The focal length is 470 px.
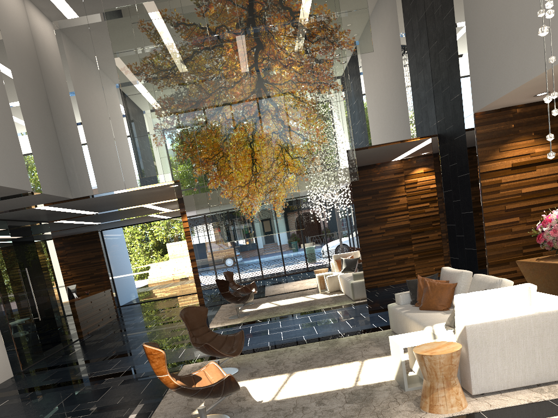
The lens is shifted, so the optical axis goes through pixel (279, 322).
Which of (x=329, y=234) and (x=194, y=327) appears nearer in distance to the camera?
(x=194, y=327)

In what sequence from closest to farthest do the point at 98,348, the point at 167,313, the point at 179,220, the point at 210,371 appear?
the point at 210,371, the point at 98,348, the point at 167,313, the point at 179,220

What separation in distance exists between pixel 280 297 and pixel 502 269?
3.50m

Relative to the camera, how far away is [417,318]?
554cm

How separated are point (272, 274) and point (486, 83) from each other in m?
4.13

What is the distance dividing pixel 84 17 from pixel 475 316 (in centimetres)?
741

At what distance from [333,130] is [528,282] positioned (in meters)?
3.51

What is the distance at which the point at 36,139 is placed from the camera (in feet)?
22.5

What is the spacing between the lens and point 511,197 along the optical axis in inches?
261

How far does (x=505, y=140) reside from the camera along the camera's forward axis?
6.47 metres

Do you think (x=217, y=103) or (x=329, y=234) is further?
(x=329, y=234)

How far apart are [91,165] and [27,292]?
3.17m

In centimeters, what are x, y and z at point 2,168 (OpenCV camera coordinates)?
(-341, -189, 580)

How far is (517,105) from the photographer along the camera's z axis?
6.38m

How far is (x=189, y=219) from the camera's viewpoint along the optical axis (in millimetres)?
7911

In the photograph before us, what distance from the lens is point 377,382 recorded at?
483 centimetres

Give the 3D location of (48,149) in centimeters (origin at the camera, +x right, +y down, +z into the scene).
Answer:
(-353, -264, 719)

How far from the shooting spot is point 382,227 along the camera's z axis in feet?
35.7

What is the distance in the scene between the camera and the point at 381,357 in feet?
18.5

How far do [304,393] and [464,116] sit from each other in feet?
15.5

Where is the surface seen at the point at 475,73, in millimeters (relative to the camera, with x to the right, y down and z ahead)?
(2580, -3261, 6171)

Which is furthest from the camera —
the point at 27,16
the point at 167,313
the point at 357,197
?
the point at 167,313

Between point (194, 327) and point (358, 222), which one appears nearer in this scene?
point (194, 327)
